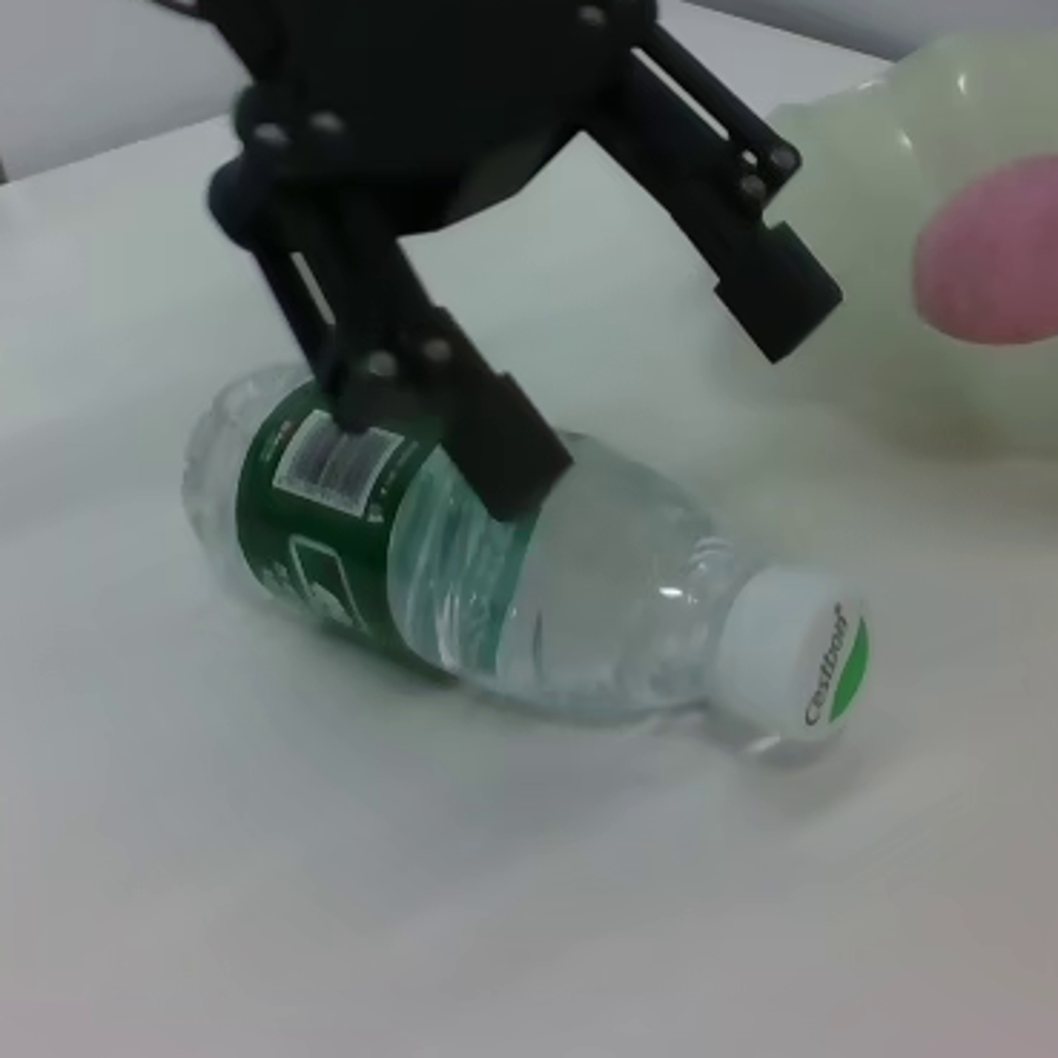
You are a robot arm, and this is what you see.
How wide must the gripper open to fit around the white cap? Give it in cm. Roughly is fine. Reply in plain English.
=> The white cap measures 3 cm across.
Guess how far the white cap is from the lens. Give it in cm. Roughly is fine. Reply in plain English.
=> Looking through the camera, the white cap is about 33 cm away.
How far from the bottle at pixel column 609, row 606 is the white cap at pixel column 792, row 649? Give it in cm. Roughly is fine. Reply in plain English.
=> A straight line from the white cap at pixel column 792, row 649 to the bottle at pixel column 609, row 606 would be 4 cm long.
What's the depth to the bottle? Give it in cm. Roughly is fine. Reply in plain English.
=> The distance from the camera to the bottle is 36 cm.
